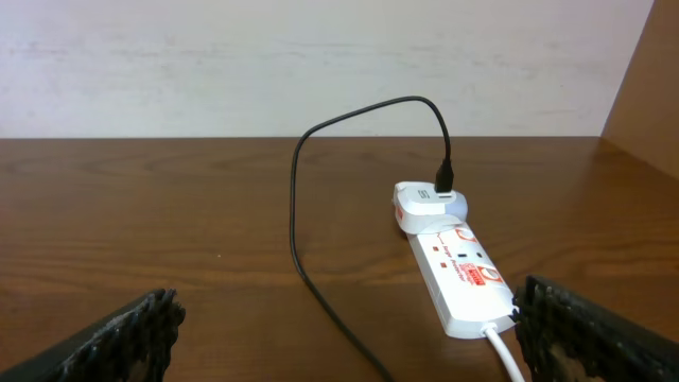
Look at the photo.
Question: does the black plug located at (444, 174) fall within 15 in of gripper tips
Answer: Yes.

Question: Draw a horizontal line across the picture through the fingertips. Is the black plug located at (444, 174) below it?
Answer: No.

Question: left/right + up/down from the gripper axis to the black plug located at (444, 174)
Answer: 4.2 in to the right, 2.3 in down.

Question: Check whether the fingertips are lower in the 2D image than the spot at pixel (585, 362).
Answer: No.

